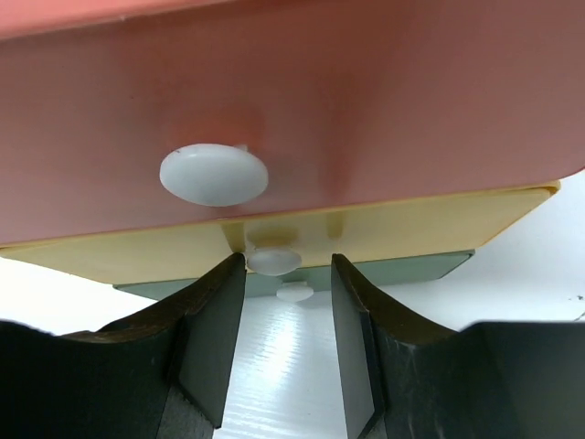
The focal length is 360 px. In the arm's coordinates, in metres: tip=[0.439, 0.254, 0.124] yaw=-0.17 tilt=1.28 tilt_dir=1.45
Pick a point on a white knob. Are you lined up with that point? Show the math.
White knob: at (206, 174)
Going straight down, the gripper lands at: (286, 262)
Gap right in the image: about -0.003 m
Gap up in the image: about -0.002 m
Image right, in the arm's axes = (cos(yaw), sin(yaw)) = (cos(-0.17), sin(-0.17)) = (0.986, -0.169)
Image up, in the arm's axes = (-sin(yaw), cos(yaw)) = (0.169, 0.986)
Move = gap right * image right + gap up * image up = -0.003 * (0.986, -0.169) + (-0.002) * (0.169, 0.986) = (-0.003, -0.001) m
Goal = tip + move = (0.439, 0.254) + (-0.003, -0.001) = (0.436, 0.253) m
Length of the move = sqrt((-0.003)^2 + (-0.001)^2) = 0.003 m
Lined up (within 0.02 m)? 0.003 < 0.02, so yes
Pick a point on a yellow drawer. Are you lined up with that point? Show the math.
Yellow drawer: at (452, 223)
Going straight down, the gripper lands at: (286, 262)
Gap right in the image: about 0.063 m
Gap up in the image: about 0.007 m
Image right, in the arm's axes = (cos(yaw), sin(yaw)) = (cos(-0.17), sin(-0.17)) = (0.986, -0.169)
Image up, in the arm's axes = (-sin(yaw), cos(yaw)) = (0.169, 0.986)
Move = gap right * image right + gap up * image up = 0.063 * (0.986, -0.169) + 0.007 * (0.169, 0.986) = (0.063, -0.004) m
Goal = tip + move = (0.439, 0.254) + (0.063, -0.004) = (0.502, 0.250) m
Length of the move = sqrt(0.063^2 + (-0.004)^2) = 0.063 m
Lined up (within 0.02 m)? 0.063 >= 0.02, so no
